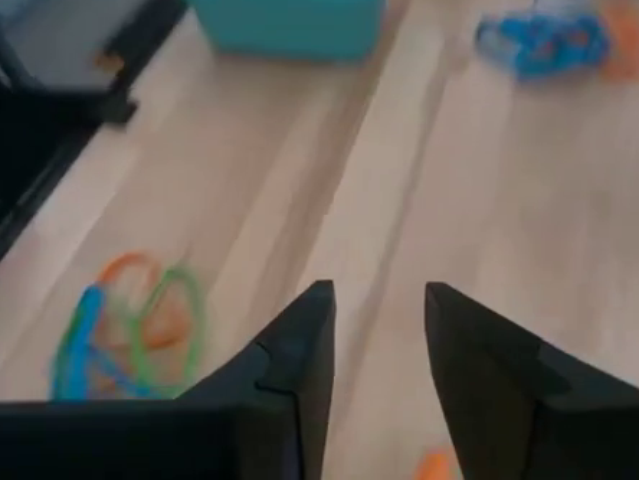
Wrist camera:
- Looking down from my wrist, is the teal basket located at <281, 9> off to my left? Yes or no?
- Yes.
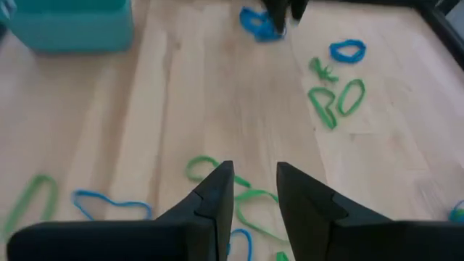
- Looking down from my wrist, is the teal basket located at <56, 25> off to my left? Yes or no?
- Yes.
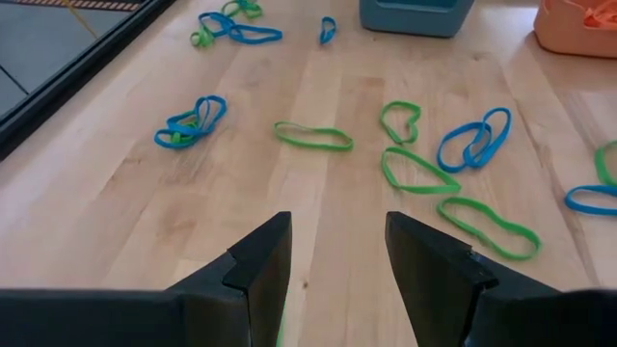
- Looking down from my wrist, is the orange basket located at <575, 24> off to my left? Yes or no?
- No.
